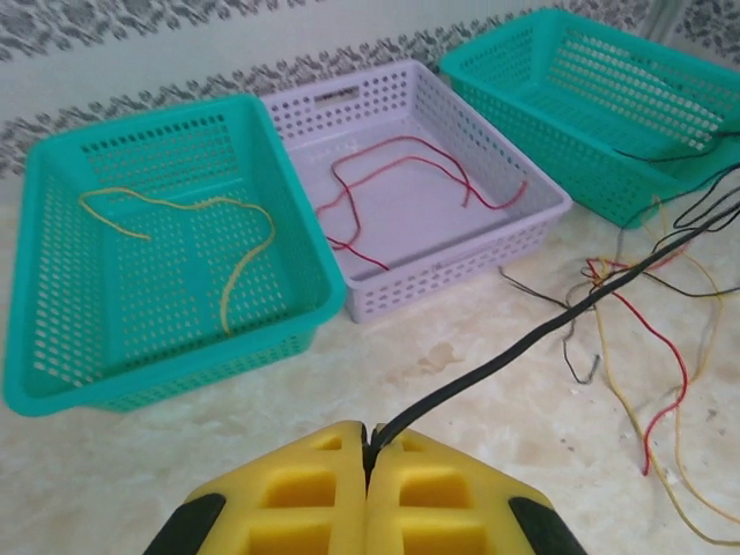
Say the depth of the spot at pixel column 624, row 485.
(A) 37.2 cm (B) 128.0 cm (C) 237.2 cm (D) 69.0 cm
A
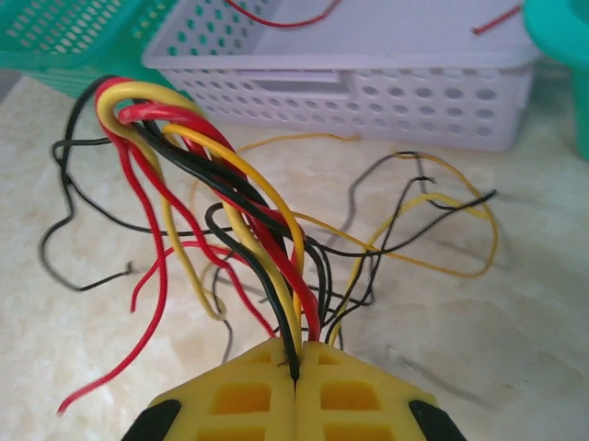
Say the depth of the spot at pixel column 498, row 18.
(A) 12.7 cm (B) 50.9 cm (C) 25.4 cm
C
